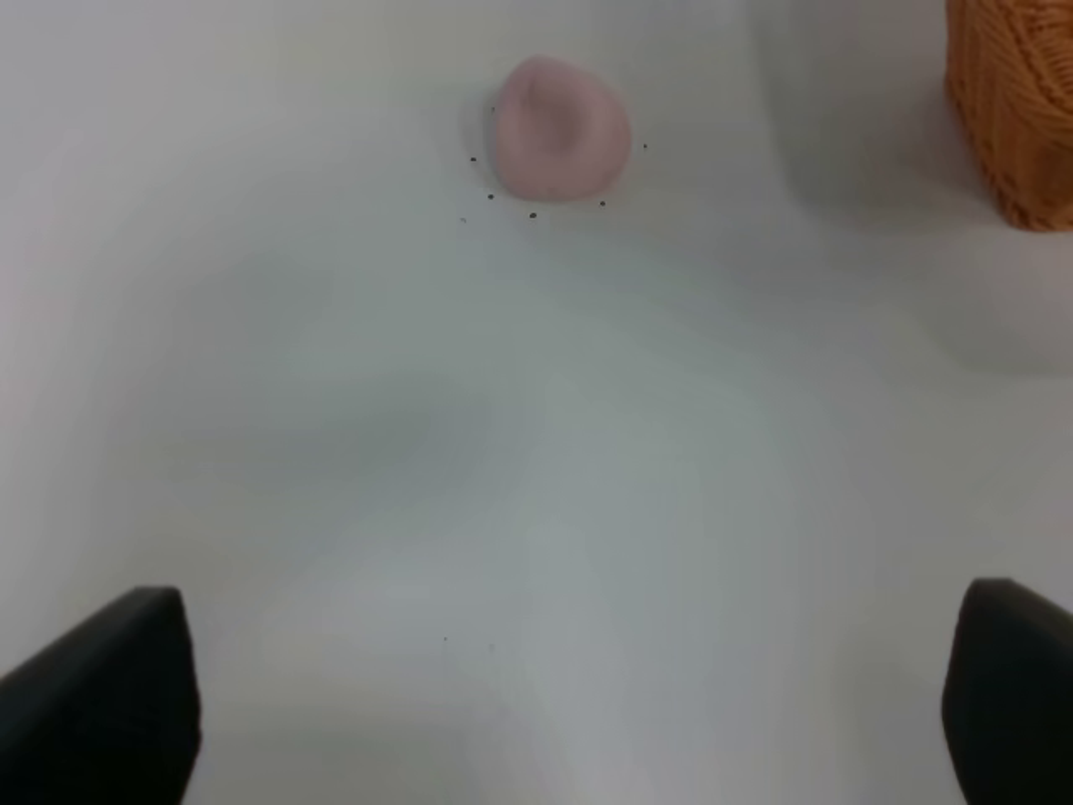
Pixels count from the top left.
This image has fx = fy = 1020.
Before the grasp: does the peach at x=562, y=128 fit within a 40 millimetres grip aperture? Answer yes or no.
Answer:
No
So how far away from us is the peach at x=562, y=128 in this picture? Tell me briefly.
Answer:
The depth of the peach at x=562, y=128 is 483 millimetres.
